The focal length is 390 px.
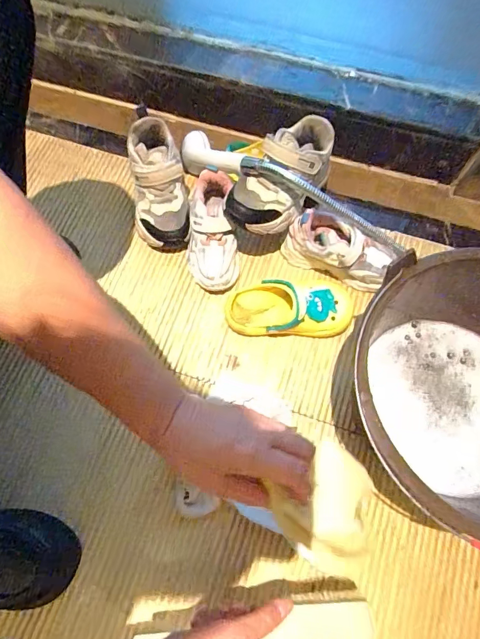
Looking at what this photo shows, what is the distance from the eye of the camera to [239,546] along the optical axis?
0.473m

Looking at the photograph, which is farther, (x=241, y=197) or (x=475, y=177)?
(x=475, y=177)

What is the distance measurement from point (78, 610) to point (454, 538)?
1.500ft

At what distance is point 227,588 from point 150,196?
531 millimetres

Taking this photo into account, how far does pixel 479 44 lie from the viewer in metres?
0.489

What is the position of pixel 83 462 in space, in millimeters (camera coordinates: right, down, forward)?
(-202, 184, 498)

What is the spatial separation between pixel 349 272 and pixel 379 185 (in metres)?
0.211

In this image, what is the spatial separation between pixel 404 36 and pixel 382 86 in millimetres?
83

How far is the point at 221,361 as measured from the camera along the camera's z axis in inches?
21.61

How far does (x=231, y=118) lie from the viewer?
685 mm

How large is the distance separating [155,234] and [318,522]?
0.436 metres

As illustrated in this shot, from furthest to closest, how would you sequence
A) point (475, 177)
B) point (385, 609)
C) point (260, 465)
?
point (475, 177)
point (385, 609)
point (260, 465)

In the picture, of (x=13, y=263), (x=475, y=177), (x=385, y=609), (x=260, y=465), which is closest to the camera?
(x=13, y=263)

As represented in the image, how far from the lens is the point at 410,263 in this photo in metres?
0.385

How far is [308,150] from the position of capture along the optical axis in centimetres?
52.1

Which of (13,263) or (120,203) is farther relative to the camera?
(120,203)

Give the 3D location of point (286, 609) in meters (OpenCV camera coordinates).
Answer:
(0.044, 0.275, 0.367)

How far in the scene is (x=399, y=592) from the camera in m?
0.458

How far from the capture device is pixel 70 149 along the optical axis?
2.225 feet

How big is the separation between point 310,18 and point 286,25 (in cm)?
4.4

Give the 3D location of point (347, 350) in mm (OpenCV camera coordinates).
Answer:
(153, 44, 551)

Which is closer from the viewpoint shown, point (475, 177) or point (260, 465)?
point (260, 465)

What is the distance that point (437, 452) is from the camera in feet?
1.481
